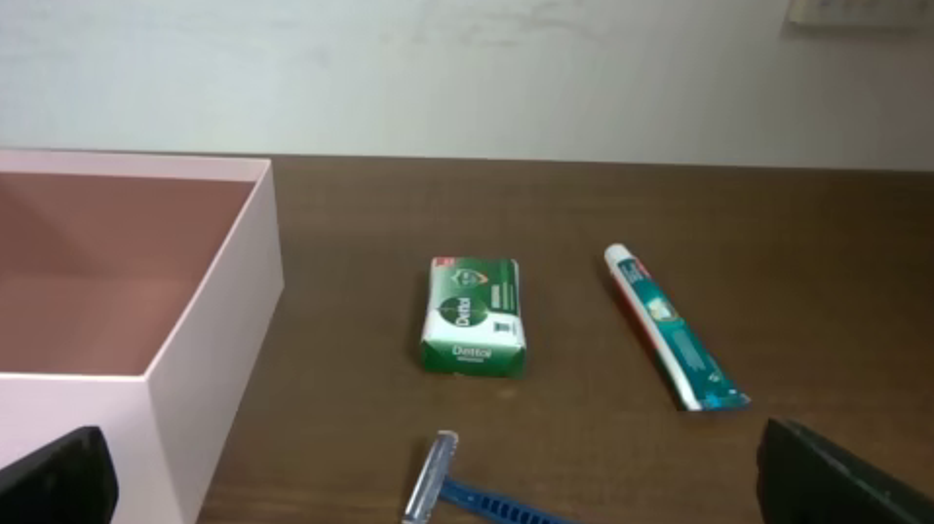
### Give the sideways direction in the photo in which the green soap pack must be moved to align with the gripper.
left

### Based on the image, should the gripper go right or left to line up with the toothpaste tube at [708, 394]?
right

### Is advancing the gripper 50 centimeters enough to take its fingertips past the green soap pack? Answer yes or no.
yes

